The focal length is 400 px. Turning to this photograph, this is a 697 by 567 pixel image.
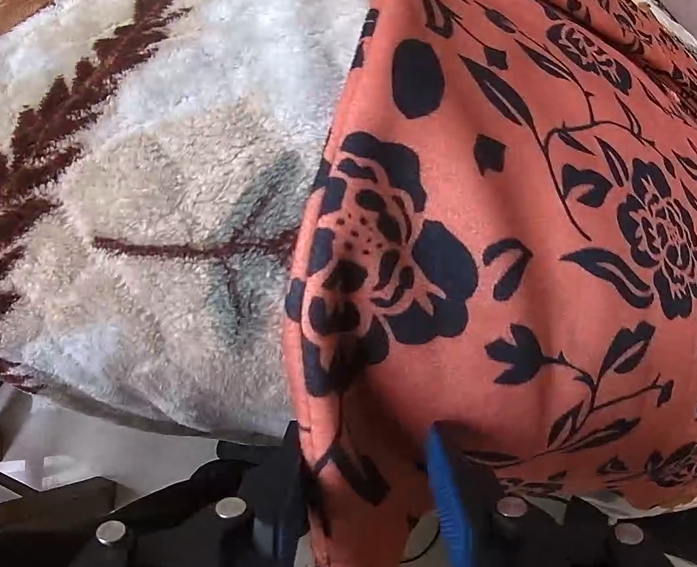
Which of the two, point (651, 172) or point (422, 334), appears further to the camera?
point (651, 172)

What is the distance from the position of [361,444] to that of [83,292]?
9.1 centimetres

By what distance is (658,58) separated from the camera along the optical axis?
0.20m

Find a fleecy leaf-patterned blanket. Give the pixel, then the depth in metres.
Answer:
[107, 142], 0.097 metres

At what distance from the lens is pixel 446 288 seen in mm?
105

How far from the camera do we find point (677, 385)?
123 mm

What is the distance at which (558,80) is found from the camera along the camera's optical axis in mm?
134

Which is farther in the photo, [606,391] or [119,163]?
[606,391]

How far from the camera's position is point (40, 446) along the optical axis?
0.44 m

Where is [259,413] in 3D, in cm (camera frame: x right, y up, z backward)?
(-2.9, -4.0, -12.0)

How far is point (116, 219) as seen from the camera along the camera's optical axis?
94mm

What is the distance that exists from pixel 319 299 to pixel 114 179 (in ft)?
0.22

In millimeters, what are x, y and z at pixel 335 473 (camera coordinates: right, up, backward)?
(-4, -49, -95)

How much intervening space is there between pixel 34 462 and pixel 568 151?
0.71m

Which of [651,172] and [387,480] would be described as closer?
[387,480]

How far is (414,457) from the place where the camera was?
0.373ft

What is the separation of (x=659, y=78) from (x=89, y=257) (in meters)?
0.36

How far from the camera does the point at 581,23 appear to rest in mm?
191
